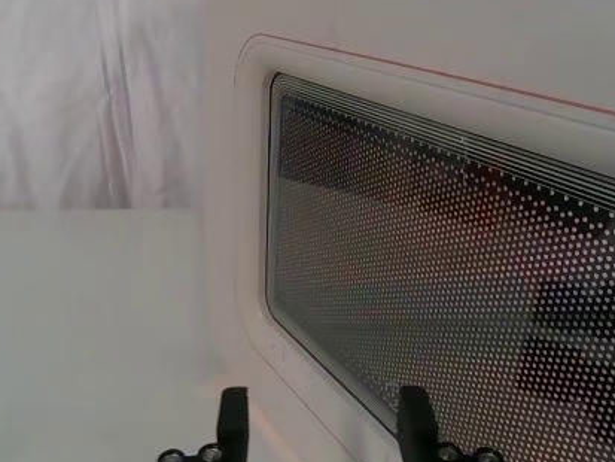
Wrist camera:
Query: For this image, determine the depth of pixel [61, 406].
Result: 35 cm
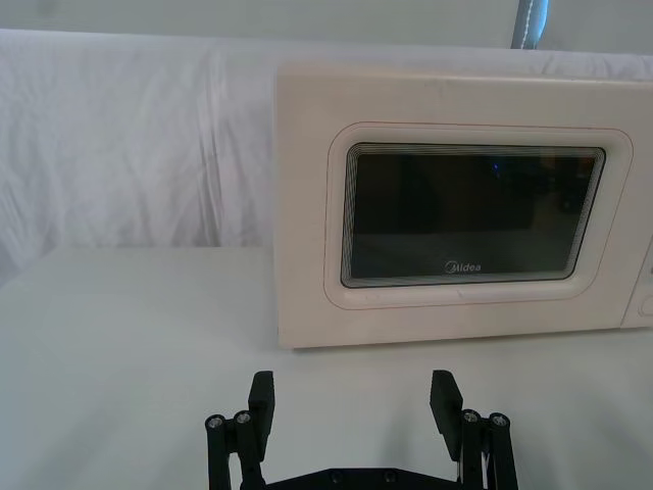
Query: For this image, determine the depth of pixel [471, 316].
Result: 38 cm
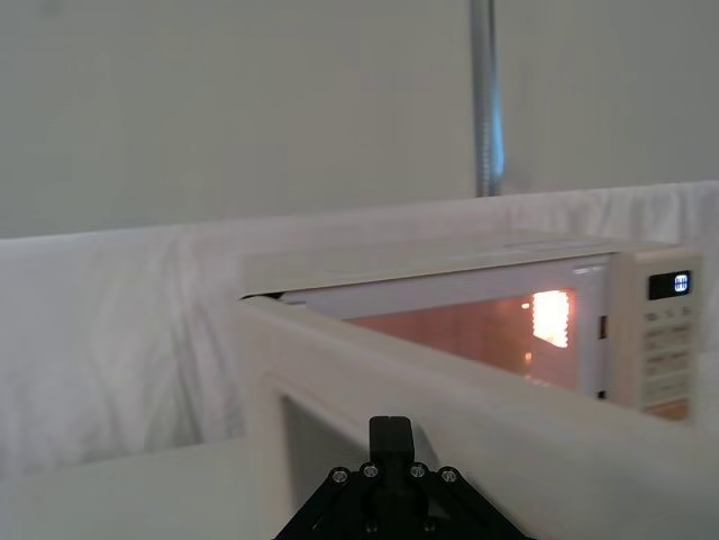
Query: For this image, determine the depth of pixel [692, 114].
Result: 109 cm
